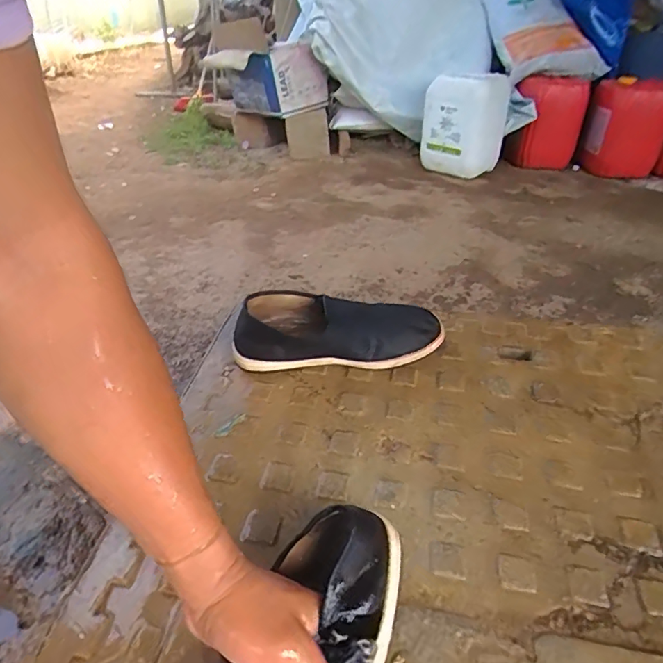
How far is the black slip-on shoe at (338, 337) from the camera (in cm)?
60.2
